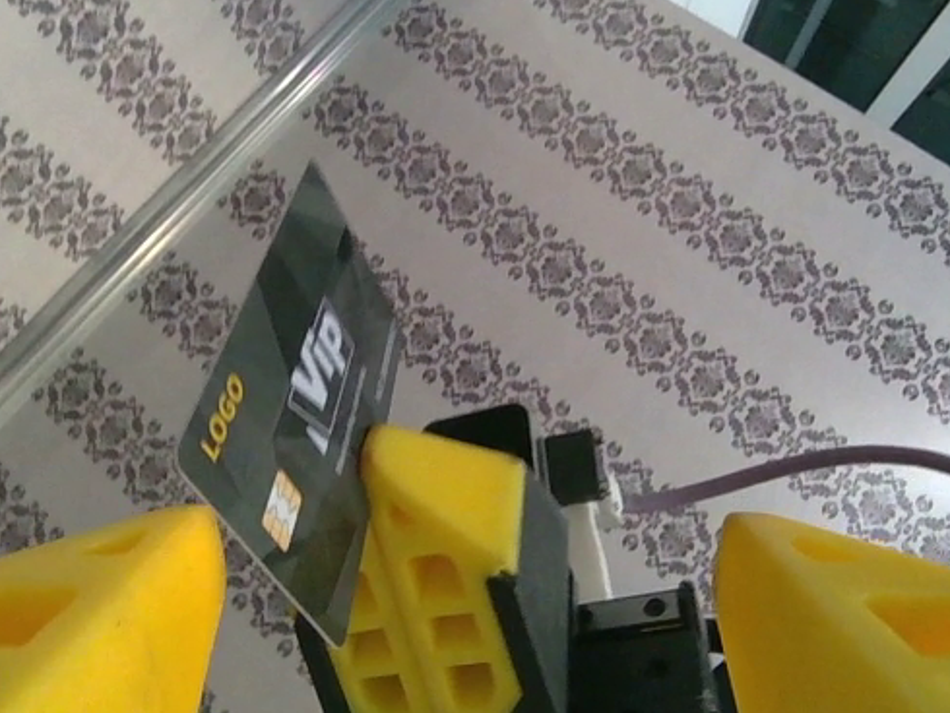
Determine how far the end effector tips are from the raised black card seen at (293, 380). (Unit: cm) Roughly 5.3 centimetres
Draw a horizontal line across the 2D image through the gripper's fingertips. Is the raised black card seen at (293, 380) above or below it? Above
